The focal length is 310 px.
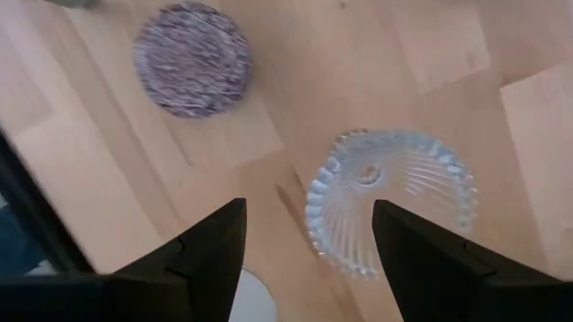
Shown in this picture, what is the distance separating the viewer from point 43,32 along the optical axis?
0.665 feet

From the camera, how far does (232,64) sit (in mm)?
163

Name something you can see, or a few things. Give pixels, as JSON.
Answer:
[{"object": "mauve patterned round glass cup", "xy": [193, 58]}, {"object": "clear ribbed round glass cup", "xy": [348, 205]}]

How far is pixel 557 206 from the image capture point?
20.8cm

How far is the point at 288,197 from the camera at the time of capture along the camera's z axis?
22.0 centimetres

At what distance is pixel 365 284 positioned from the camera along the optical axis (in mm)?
233

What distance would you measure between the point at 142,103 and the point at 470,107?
21.4cm

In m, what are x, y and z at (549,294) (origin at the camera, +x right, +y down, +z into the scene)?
(0.037, 0.019, 0.044)

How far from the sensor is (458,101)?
0.196m

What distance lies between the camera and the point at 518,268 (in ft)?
0.201

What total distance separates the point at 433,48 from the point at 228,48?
0.404 ft

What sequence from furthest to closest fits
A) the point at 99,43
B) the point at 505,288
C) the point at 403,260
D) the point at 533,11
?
the point at 99,43
the point at 533,11
the point at 403,260
the point at 505,288

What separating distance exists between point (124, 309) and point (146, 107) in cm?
19.6

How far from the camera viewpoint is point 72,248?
0.245 m

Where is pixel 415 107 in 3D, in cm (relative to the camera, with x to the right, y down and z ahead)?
(8.2, -3.4, 19.9)

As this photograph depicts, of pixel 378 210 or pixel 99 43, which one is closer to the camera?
pixel 378 210

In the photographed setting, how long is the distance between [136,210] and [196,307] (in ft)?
0.635

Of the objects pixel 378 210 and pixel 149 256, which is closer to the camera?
pixel 149 256
